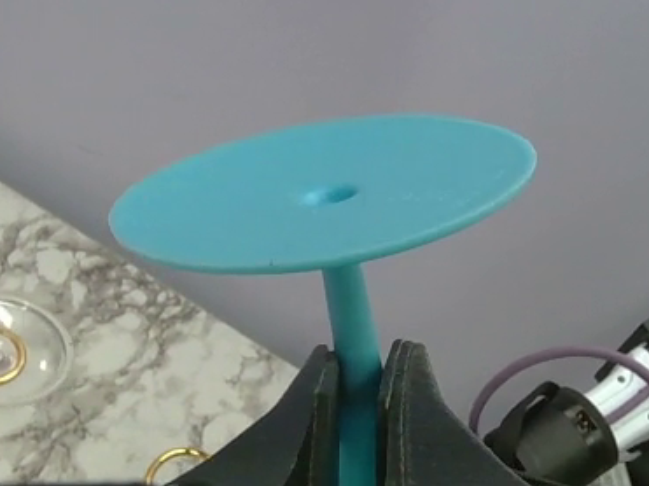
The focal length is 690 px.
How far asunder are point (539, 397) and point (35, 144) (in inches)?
27.33

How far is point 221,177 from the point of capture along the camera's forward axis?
146 millimetres

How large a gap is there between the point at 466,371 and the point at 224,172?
2.724 feet

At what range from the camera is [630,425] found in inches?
17.94

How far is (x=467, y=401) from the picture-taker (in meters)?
0.953

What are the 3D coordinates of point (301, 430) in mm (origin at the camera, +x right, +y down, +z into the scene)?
(-3, 26, 95)

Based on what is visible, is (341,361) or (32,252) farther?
(32,252)

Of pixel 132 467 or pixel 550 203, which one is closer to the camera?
pixel 132 467

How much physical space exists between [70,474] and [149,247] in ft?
1.931

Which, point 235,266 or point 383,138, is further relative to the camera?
point 383,138

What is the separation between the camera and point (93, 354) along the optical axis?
2.439 feet

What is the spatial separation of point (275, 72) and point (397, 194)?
674 mm

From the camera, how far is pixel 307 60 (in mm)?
755

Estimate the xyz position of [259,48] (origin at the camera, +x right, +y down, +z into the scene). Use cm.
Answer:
(-6.8, -20.9, 75.9)

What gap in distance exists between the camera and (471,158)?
13.0 cm

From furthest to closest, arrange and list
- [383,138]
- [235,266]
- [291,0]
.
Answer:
[291,0] > [383,138] > [235,266]

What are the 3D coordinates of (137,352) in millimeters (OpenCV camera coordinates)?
(-205, 121, 779)

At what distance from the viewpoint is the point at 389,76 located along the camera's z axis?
2.446ft

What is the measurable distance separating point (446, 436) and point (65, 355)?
0.680 metres

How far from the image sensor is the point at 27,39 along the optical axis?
80.4 centimetres

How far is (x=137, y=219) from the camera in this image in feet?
0.428

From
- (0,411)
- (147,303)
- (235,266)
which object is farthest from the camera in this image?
(147,303)

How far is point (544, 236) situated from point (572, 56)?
216 mm
